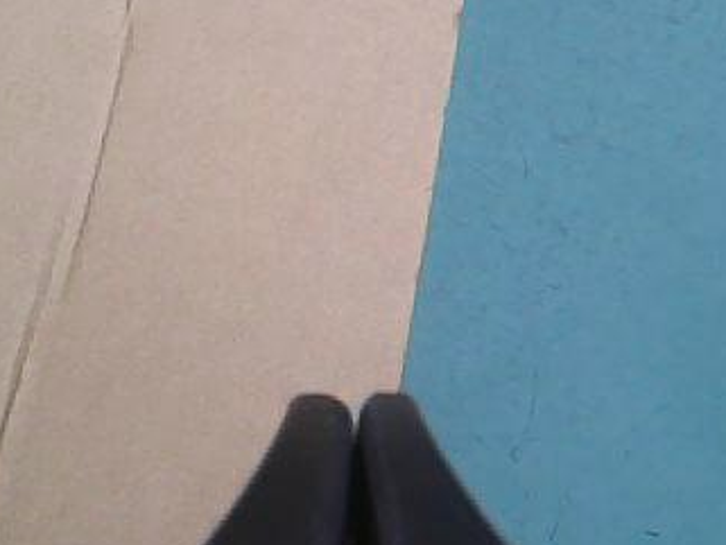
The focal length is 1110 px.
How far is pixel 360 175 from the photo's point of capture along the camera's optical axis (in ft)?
1.08

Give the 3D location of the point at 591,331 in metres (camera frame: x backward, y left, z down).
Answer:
(-0.330, -0.066, 0.017)

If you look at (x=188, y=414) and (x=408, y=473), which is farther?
(x=188, y=414)

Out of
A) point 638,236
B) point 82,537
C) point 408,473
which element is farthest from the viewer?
point 638,236

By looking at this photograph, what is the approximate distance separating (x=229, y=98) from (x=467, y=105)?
7.3 centimetres

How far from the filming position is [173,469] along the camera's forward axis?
301 mm

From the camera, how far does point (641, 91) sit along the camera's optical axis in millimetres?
351

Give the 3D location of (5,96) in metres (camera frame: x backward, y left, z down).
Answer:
(-0.316, 0.102, -0.051)

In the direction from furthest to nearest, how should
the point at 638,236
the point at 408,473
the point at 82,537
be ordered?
1. the point at 638,236
2. the point at 82,537
3. the point at 408,473

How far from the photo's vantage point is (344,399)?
31.3 centimetres

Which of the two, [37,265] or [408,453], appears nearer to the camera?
[408,453]

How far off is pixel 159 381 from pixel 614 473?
0.13m

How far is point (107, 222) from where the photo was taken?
312 millimetres

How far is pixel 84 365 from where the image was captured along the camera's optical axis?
0.30m

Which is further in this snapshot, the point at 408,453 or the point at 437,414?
the point at 437,414

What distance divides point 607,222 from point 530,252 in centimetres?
2.6

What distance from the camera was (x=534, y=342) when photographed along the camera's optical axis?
32.6 cm

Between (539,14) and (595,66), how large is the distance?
0.02 m

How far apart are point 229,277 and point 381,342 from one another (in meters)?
0.05

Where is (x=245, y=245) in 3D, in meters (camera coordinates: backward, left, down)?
(-0.318, 0.034, -0.008)

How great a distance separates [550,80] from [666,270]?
0.222 ft

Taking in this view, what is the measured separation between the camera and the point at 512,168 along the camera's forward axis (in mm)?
338

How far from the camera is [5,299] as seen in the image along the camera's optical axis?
30.3cm
